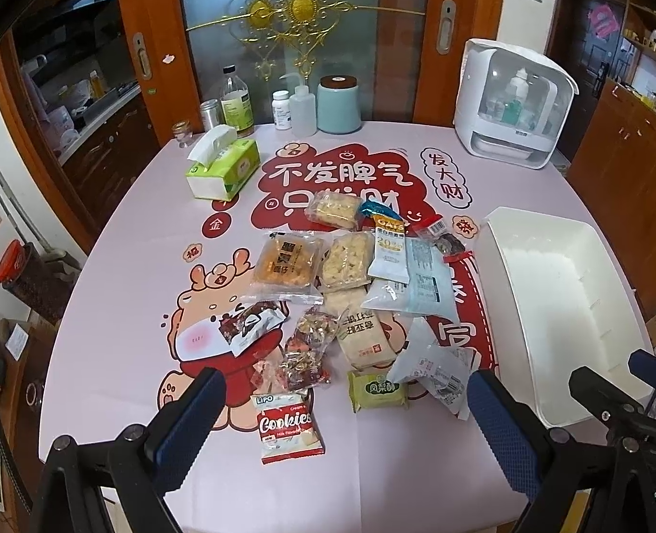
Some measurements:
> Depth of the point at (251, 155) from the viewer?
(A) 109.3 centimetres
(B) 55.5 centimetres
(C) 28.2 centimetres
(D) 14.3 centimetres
B
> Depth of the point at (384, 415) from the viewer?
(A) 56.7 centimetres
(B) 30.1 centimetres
B
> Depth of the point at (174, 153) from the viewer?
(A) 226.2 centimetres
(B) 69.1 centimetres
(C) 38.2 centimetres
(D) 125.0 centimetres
B
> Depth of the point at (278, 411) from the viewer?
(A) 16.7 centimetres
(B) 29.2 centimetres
B
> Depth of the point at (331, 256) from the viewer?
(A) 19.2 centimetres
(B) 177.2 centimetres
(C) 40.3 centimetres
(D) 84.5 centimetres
C
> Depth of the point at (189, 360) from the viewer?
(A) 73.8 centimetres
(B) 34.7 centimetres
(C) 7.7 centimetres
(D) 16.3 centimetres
B
